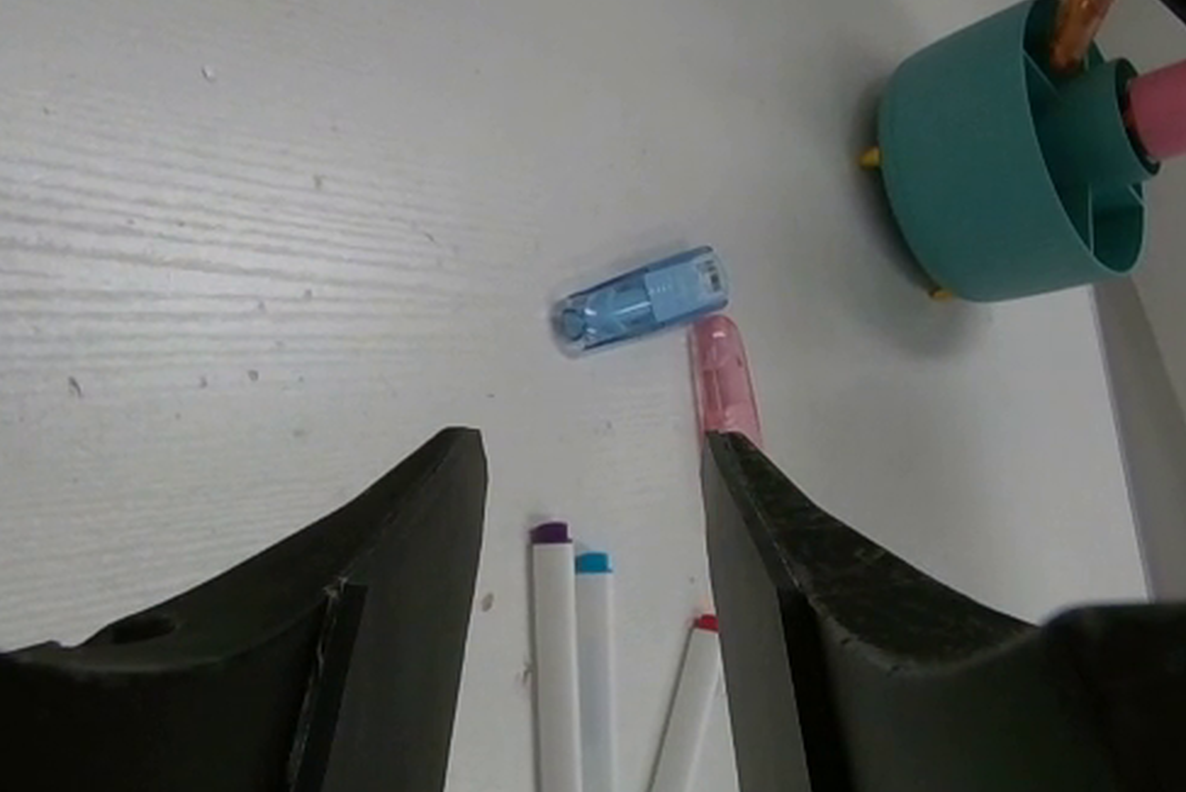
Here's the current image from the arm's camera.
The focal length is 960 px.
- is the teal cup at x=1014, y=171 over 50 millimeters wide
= Yep
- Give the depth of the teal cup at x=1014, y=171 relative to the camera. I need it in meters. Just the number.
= 0.436
